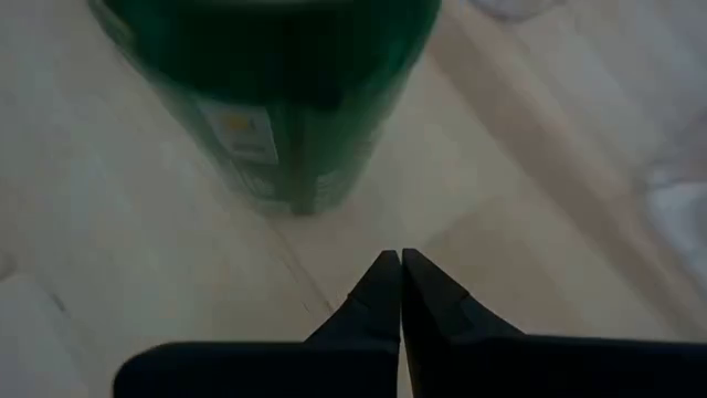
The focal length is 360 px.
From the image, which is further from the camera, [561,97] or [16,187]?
[561,97]

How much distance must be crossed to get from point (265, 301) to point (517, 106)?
15.6 cm

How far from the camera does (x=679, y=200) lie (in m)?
0.185

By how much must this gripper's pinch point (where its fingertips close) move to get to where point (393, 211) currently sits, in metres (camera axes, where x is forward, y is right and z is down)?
(0.056, 0.007, -0.014)

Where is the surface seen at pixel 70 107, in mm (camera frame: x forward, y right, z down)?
(158, -127, -42)

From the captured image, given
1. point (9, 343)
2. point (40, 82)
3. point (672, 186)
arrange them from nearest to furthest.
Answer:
point (9, 343), point (40, 82), point (672, 186)

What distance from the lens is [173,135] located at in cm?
16.0

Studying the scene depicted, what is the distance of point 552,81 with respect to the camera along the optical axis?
0.627ft

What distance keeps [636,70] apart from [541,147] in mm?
81

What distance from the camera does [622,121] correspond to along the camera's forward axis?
19.1 centimetres

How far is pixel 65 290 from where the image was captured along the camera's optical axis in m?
0.142

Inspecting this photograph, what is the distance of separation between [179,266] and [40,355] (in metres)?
0.059

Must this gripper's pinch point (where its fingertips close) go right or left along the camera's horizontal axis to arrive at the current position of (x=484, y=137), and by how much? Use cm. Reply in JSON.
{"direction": "right", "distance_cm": 5.4}

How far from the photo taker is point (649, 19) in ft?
0.683

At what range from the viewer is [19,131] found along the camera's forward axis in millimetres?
153

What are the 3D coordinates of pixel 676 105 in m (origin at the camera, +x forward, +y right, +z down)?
(0.198, 0.179, -0.054)

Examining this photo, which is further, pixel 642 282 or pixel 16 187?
pixel 642 282

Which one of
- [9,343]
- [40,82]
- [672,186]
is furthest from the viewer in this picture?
[672,186]

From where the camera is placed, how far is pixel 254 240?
0.508 ft

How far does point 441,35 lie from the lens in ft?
0.618

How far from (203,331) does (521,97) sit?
0.188m

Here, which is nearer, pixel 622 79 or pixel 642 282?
pixel 642 282

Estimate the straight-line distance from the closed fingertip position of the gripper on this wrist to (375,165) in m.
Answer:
0.069

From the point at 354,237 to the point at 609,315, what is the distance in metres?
0.126

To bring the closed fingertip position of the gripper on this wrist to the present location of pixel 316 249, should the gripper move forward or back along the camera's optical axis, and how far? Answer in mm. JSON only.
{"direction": "forward", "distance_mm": 48}

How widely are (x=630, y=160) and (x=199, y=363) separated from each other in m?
0.223

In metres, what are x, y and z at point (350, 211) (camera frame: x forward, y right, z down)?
(0.163, -0.002, 0.004)
